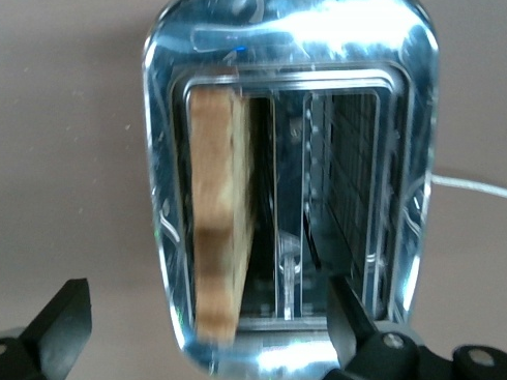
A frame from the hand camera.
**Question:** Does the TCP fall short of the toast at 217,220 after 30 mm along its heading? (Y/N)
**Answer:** N

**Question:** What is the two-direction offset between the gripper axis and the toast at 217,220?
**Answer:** 3 mm to the right and 22 mm up

